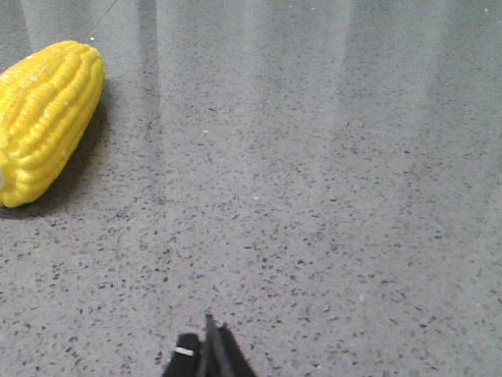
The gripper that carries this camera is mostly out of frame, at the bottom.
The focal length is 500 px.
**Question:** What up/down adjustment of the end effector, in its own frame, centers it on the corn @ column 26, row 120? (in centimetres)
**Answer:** 3.9 cm up

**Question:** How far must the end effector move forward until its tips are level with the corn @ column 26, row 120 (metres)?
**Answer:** 0.129 m

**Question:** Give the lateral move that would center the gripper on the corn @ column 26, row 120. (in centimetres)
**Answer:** 8.0 cm left

